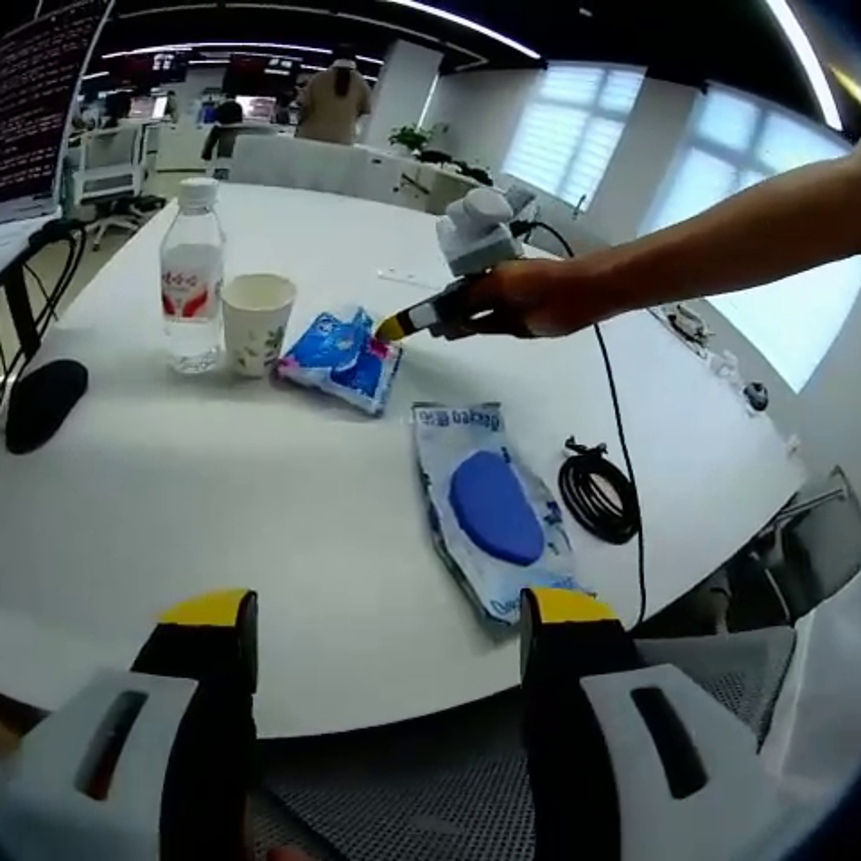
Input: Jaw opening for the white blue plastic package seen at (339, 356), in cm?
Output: The real-world width of the white blue plastic package seen at (339, 356) is close to 10.7 cm.
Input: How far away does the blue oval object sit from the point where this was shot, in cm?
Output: The camera is separated from the blue oval object by 29.7 cm.
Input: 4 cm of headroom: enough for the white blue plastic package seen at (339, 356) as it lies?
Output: yes
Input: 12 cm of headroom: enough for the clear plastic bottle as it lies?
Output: no
